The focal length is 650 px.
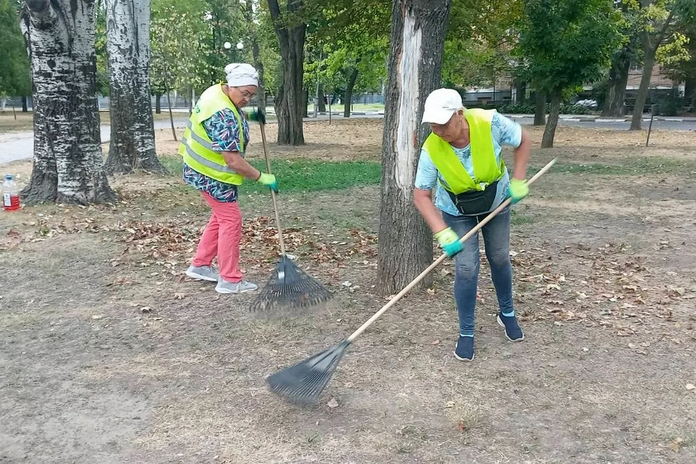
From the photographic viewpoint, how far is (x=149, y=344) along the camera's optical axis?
14.3ft

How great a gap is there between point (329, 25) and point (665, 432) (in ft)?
50.3

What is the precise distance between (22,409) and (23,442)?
14.4 inches

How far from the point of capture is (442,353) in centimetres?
413

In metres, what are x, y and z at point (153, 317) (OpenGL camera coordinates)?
(-1.45, -0.64, -4.83)

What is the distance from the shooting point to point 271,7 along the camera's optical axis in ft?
61.2

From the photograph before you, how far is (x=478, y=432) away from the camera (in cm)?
321

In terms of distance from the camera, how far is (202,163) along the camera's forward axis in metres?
4.98

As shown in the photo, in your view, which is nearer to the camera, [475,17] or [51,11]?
[51,11]

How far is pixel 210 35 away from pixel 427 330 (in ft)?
122

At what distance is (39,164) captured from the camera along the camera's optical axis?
8539 mm

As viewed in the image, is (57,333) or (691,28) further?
(691,28)

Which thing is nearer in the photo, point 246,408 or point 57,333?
point 246,408

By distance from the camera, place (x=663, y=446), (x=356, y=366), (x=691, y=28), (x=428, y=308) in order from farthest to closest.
(x=691, y=28) > (x=428, y=308) > (x=356, y=366) > (x=663, y=446)

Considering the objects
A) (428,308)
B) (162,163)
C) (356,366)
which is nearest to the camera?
(356,366)

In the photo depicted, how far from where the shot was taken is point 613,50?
1700 cm

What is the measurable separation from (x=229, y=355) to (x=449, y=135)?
6.41 ft

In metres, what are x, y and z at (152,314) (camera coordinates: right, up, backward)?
(-1.48, -0.62, -4.90)

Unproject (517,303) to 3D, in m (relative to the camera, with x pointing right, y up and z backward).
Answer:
(1.33, -0.56, -5.07)

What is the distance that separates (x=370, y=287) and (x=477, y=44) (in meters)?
25.9

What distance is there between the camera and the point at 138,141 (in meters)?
11.9

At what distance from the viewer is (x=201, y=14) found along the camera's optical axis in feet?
115

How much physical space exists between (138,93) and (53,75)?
11.4 feet
